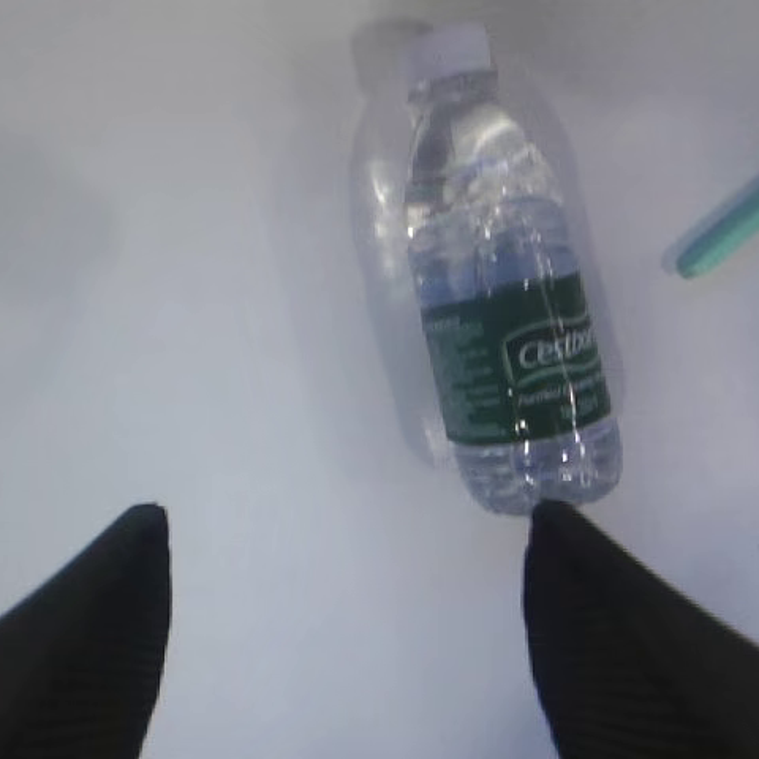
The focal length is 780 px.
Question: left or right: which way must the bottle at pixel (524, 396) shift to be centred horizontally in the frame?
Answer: Left.

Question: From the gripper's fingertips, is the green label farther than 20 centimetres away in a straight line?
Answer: No.

